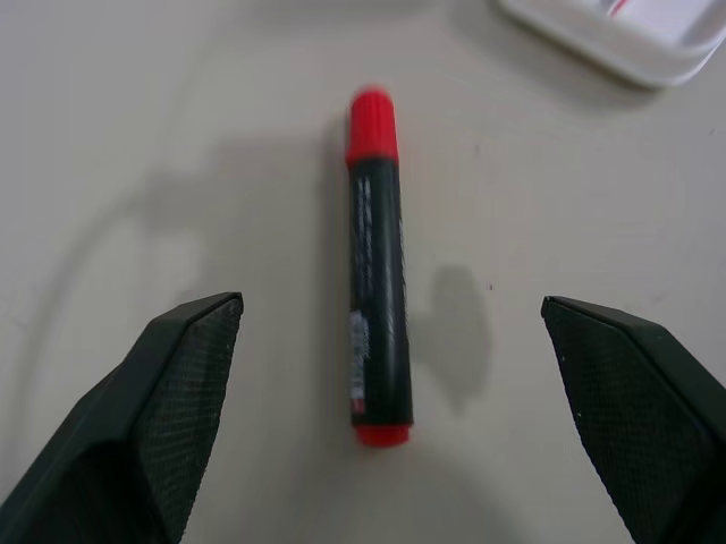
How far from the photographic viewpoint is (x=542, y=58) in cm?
16.8

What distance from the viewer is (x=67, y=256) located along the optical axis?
0.157 m

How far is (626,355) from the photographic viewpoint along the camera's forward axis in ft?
0.239

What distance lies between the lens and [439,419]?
0.436ft

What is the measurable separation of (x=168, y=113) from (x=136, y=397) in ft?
0.471

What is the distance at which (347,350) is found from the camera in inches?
5.60

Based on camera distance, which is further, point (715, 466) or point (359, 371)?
point (359, 371)

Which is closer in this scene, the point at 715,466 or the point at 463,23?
the point at 715,466

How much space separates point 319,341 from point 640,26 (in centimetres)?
15.9

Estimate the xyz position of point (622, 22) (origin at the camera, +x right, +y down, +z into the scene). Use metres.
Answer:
(0.093, -0.090, 0.158)

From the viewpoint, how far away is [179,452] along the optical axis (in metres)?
0.070

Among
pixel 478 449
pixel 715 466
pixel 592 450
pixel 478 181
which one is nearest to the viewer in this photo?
pixel 715 466

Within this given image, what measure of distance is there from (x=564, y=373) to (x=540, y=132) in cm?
10.1

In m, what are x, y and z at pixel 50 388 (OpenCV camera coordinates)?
(-0.102, 0.038, 0.144)

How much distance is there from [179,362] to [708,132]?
18.4cm

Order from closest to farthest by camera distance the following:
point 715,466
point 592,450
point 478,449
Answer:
point 715,466
point 592,450
point 478,449

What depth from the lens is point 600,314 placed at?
0.083 metres

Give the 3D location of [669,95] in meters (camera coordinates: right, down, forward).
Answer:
(0.111, -0.064, 0.159)

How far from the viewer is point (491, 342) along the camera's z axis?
139 mm

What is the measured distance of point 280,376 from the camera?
0.137 metres

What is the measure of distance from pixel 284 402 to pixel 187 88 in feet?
0.420

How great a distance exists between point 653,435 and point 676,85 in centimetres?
14.9

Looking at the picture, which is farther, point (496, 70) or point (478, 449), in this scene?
point (496, 70)
